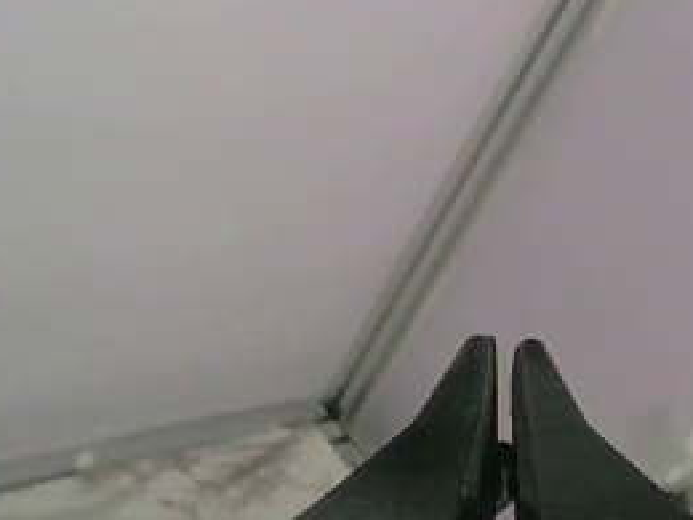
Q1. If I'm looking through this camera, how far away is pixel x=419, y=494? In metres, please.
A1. approximately 0.090 m

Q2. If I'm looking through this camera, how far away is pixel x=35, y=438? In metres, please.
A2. approximately 0.871 m

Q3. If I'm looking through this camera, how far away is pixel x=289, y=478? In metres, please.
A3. approximately 0.951 m

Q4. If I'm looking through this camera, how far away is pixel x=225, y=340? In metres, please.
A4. approximately 0.932 m

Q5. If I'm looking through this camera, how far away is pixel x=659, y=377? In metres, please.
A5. approximately 0.845 m

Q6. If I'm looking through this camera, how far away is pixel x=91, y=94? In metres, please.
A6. approximately 0.683 m

